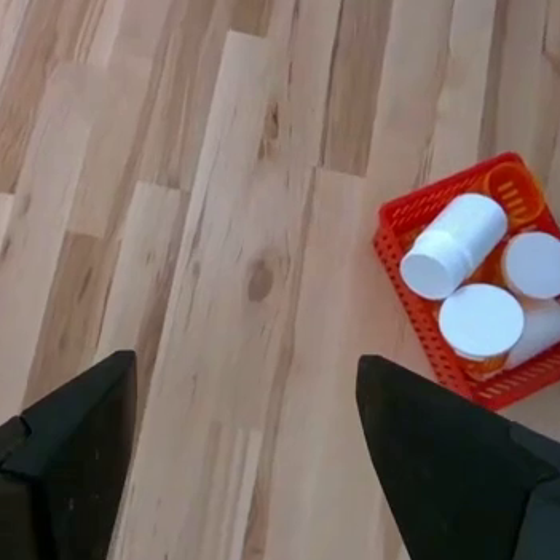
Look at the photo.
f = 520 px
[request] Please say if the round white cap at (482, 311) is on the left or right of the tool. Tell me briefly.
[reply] Should be right.
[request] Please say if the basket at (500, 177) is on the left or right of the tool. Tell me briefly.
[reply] Should be right.
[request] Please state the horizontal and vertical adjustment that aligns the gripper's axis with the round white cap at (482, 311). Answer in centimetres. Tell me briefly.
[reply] Move the gripper 15.3 cm right and 6.0 cm down.
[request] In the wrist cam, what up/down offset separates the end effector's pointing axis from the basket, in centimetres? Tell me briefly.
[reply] 0.8 cm up.
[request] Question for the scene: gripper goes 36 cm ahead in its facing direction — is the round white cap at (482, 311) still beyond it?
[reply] no
